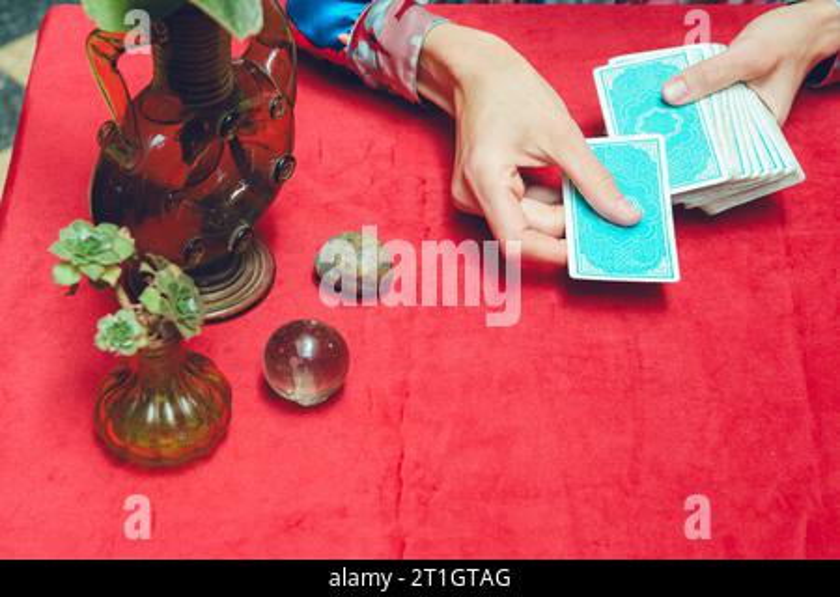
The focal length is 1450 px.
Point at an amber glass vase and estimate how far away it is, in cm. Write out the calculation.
Location: (163, 407)
Edge pixels: (96, 430), (228, 385)
Apparent size = √((228 − 96)² + (430 − 385)²) = 139 px
True size ≈ 9.4 cm
Depth = focal length × true size ÷ apparent size = 1450 × 9.4 ÷ 139 = 98.1 cm
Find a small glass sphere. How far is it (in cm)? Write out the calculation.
Location: (307, 362)
Edge pixels: (273, 388), (340, 334)
Apparent size = √((340 − 273)² + (388 − 334)²) = 86 px
True size ≈ 5.9 cm
Depth = focal length × true size ÷ apparent size = 1450 × 5.9 ÷ 86 = 99.5 cm
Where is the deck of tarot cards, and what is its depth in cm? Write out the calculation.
Location: (699, 131)
Edge pixels: (605, 66), (786, 187)
Apparent size = √((786 − 605)² + (187 − 66)²) = 218 px
True size ≈ 17.2 cm
Depth = focal length × true size ÷ apparent size = 1450 × 17.2 ÷ 218 = 114.4 cm
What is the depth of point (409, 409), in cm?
103.5
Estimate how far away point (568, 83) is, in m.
1.234
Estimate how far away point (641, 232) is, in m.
1.093
